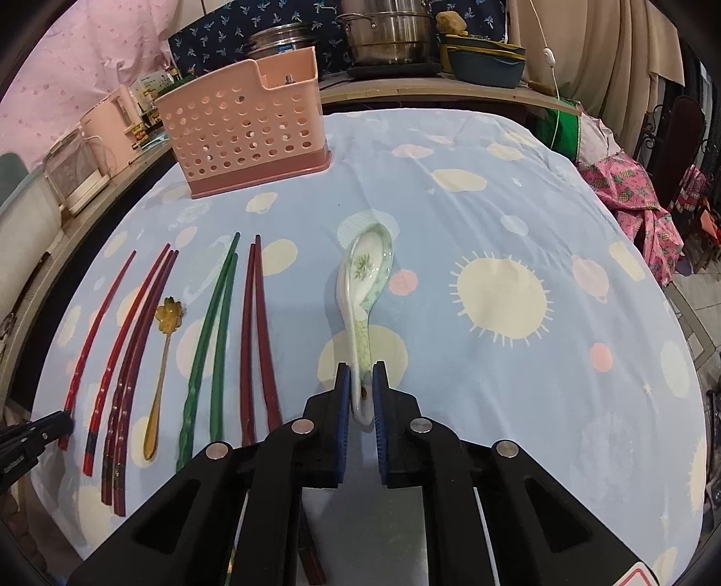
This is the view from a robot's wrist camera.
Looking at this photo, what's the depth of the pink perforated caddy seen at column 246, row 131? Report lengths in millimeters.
~234 millimetres

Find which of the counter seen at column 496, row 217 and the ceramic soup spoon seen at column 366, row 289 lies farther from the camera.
the counter

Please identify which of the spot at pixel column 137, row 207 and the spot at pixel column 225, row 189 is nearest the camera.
the spot at pixel column 225, row 189

